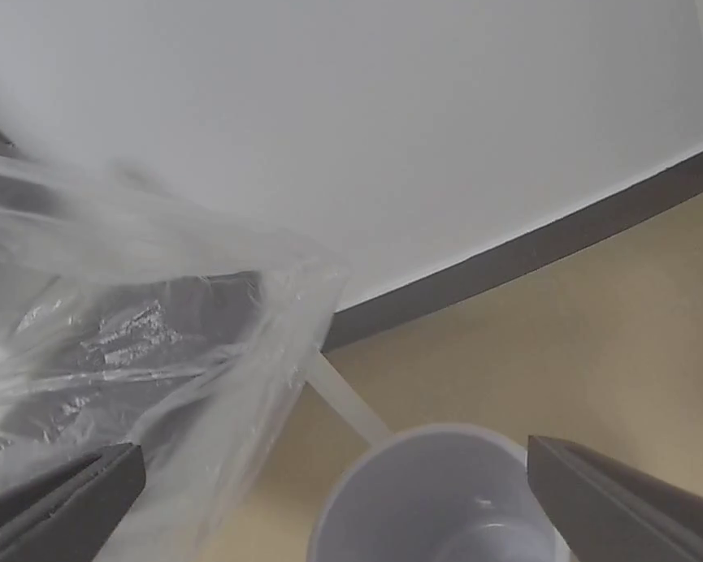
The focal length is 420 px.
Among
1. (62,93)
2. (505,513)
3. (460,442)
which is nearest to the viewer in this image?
(460,442)

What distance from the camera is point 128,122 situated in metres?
0.614

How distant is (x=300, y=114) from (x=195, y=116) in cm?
17.2

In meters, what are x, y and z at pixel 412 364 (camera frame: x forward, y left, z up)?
(0.790, -0.116, -0.158)

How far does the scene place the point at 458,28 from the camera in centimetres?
52.2

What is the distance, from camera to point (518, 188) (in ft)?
2.238

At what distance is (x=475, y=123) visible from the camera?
0.612m

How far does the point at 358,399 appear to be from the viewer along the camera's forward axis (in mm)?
512

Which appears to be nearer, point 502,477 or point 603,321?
point 502,477

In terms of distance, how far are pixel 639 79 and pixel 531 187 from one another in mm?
255

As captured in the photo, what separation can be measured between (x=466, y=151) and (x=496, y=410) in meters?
0.411

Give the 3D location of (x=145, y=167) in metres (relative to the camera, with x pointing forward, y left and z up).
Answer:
(0.669, 0.363, 0.195)

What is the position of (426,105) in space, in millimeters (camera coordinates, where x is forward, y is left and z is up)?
(598, -116, 263)

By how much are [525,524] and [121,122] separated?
2.729 ft

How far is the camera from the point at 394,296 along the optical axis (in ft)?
2.731

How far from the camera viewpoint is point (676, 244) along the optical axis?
2.090 feet

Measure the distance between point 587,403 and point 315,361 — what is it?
40.2 centimetres

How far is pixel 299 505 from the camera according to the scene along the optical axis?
2.221ft

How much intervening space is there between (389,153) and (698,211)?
0.596 meters

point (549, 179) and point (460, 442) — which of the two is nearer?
point (460, 442)

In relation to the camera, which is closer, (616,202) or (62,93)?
(62,93)

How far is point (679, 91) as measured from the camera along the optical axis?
0.551 m

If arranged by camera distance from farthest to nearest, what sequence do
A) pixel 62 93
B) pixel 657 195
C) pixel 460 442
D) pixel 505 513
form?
pixel 657 195
pixel 62 93
pixel 505 513
pixel 460 442
